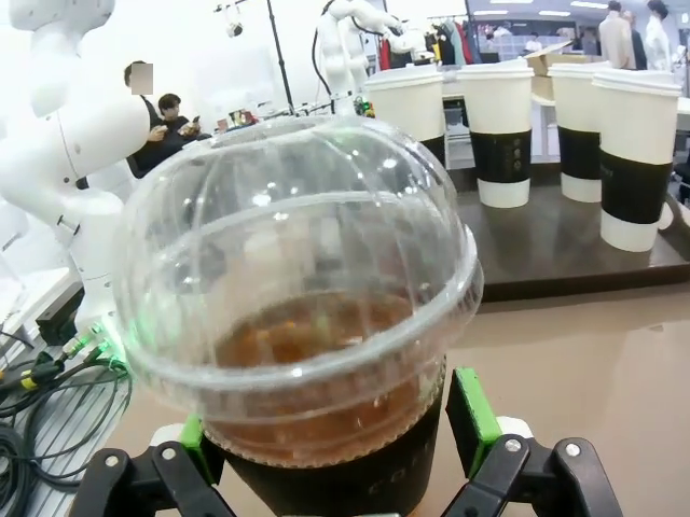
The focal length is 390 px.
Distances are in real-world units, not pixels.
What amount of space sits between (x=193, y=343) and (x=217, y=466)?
0.053 m

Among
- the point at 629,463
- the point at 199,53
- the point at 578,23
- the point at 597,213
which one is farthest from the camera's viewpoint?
the point at 578,23

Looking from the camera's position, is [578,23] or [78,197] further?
[578,23]

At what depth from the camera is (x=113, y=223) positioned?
473mm

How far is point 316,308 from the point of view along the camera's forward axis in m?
0.084

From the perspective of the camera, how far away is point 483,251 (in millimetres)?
361

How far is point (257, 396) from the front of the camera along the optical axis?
72 mm

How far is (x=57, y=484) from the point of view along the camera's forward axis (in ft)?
1.100

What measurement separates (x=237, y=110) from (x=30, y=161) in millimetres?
1906

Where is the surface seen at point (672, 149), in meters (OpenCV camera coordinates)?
(0.288, -0.106, 0.245)

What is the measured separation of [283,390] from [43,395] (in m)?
0.618

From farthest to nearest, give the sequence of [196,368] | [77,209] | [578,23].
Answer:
[578,23]
[77,209]
[196,368]

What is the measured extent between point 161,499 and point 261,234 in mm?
78

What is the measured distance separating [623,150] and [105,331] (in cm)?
67.5

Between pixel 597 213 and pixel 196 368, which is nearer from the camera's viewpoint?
pixel 196 368

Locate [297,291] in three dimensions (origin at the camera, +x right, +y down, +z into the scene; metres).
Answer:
(-0.011, 0.005, 0.084)

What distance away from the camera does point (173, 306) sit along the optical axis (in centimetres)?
7.8

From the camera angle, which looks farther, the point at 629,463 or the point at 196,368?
the point at 629,463

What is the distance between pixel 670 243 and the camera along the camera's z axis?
0.993 ft

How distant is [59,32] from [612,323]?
82.4cm

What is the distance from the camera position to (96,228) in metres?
0.454

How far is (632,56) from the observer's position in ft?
10.481

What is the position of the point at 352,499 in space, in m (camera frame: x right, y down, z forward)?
(0.002, 0.069, 0.103)
